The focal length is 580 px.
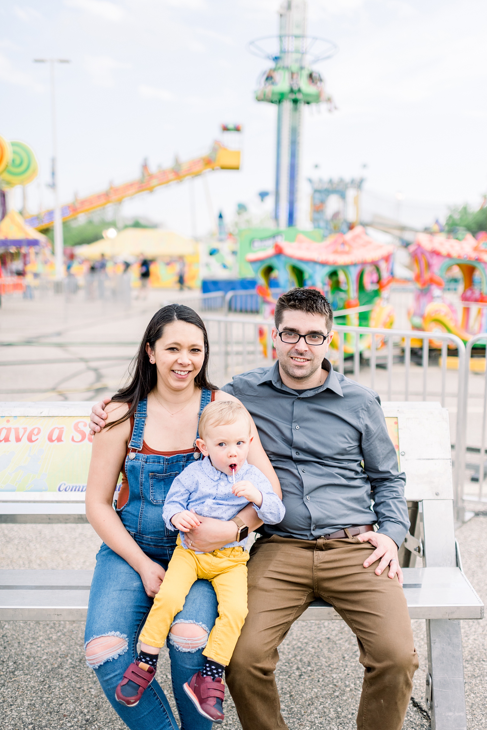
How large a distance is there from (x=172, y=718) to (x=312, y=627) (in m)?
1.17

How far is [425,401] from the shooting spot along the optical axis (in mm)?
3191

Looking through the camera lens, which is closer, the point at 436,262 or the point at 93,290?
the point at 436,262

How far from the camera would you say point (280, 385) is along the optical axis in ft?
8.27

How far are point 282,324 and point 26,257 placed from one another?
34947mm

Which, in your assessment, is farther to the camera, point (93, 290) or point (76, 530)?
point (93, 290)

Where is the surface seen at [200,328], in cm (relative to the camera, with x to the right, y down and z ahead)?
(-18, -15, 236)

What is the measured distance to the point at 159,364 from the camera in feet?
7.58

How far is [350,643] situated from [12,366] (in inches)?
330

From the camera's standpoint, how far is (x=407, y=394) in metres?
4.35

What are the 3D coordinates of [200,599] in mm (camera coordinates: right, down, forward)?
(-153, 824, 2051)

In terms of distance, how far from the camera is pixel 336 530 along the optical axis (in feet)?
7.72

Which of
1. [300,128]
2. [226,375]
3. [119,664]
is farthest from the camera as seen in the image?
[300,128]

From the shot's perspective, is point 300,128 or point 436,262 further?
point 300,128

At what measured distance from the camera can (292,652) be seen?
2.81 m

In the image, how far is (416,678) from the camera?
8.59 feet

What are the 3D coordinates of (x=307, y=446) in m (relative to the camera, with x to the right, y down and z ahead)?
(0.27, 0.34, 2.42)

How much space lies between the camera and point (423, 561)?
2654 millimetres

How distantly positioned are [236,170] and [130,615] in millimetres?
33821

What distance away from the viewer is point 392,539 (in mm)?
2328

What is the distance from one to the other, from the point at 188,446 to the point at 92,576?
680 mm

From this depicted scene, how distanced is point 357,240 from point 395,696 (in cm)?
1032

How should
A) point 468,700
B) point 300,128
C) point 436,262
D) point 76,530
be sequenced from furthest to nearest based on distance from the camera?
point 300,128 → point 436,262 → point 76,530 → point 468,700
